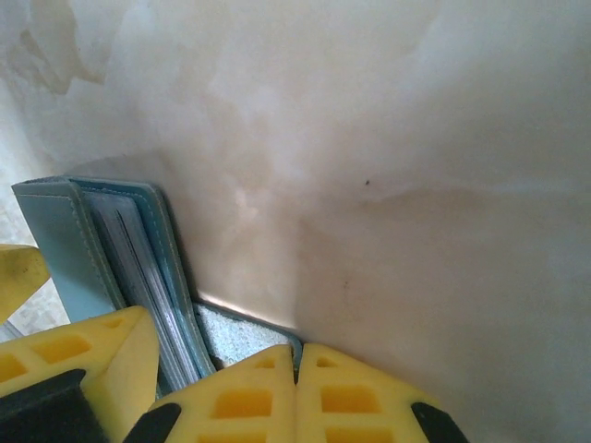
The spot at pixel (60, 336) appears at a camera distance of 8.2 centimeters.
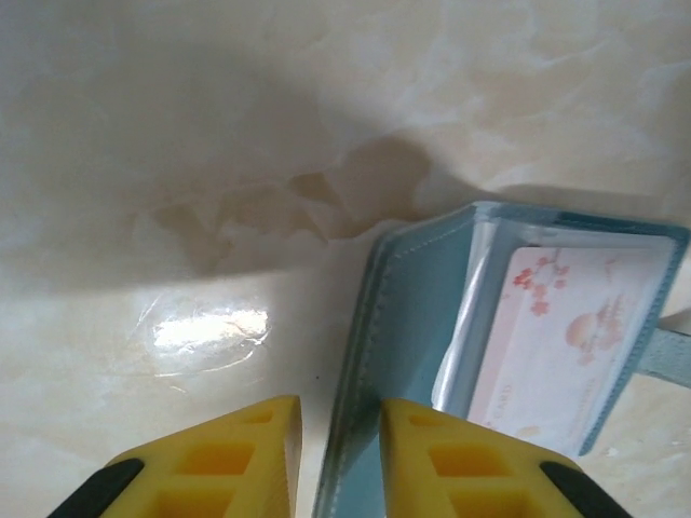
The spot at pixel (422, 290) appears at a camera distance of 11.7 centimeters.
